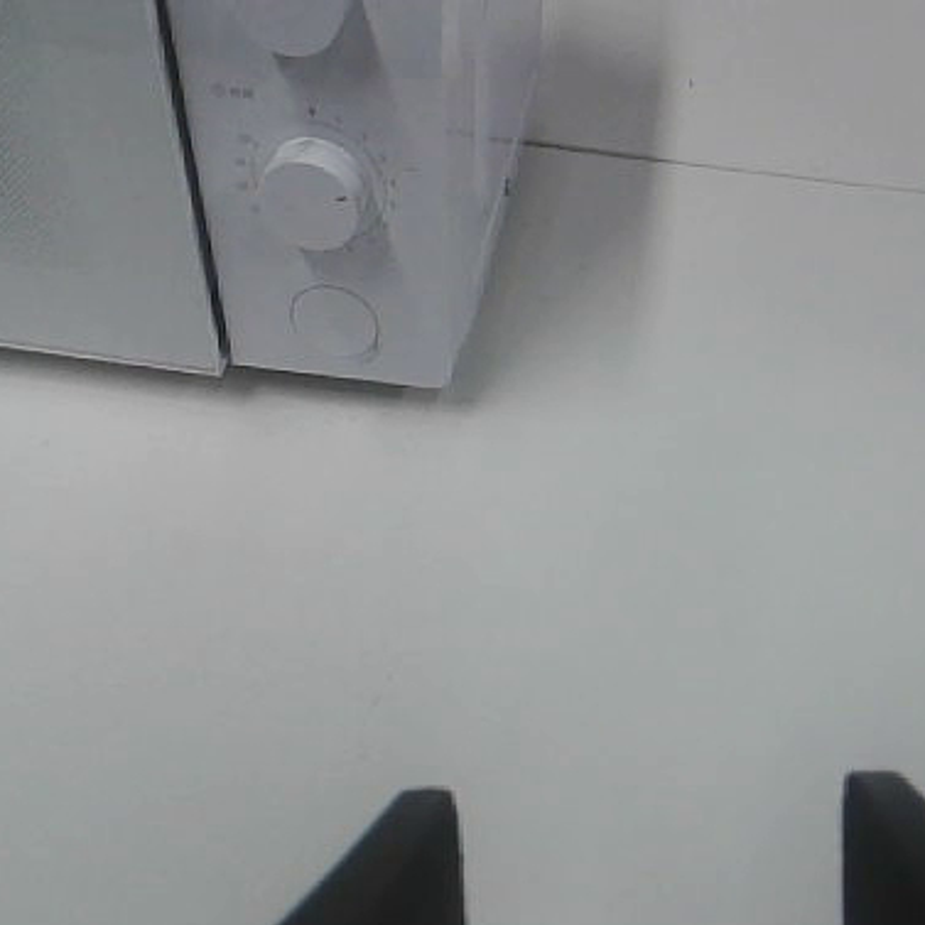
Prompt: Judging by the photo, are the gripper fingertips left of the white dial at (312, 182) or right of it?
Response: Right.

Prompt: Judging by the picture, is the microwave at (192, 185) right of the gripper or left of it?
Response: Left.

